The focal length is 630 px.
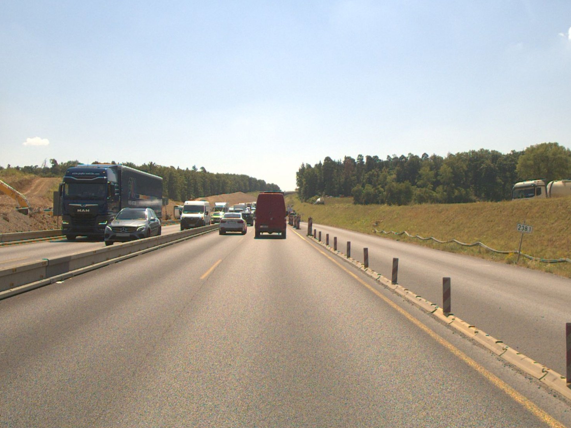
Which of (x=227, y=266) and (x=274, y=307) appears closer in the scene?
(x=274, y=307)

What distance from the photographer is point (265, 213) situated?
37.8 m

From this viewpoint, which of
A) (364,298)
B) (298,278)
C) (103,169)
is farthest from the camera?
(103,169)

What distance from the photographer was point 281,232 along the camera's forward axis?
39261 mm

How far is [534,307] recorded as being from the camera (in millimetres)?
10589

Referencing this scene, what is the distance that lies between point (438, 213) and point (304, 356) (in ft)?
148

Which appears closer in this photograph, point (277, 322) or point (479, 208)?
point (277, 322)

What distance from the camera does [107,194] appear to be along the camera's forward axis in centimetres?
3445

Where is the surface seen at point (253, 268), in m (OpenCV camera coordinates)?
(-0.89, 1.44, 17.32)

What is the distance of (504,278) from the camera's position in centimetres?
1561

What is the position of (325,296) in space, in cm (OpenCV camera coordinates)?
(73, 144, 1157)

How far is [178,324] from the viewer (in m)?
8.61

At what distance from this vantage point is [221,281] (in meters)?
14.0

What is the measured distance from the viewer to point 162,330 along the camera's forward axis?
8.29 metres

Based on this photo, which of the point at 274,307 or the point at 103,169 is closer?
the point at 274,307

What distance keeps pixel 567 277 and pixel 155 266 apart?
10932 millimetres

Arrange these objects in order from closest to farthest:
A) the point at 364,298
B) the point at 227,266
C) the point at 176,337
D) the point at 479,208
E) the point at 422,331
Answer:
the point at 176,337 < the point at 422,331 < the point at 364,298 < the point at 227,266 < the point at 479,208

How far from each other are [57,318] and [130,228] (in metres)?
19.4

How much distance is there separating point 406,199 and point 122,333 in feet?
197

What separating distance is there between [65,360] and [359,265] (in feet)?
41.9

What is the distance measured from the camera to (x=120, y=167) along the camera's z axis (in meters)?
36.1

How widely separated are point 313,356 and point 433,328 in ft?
7.92

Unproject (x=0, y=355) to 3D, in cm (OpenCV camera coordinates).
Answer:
(-301, 142, 665)
